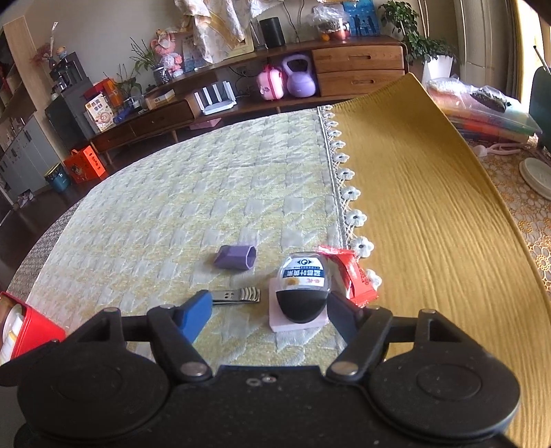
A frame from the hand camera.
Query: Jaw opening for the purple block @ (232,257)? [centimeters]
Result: 2.0 centimeters.
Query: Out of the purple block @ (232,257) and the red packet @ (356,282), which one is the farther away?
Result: The purple block.
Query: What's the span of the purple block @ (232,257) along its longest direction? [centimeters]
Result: 3.6 centimeters.
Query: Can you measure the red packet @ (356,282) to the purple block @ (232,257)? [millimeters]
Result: 106 millimeters.
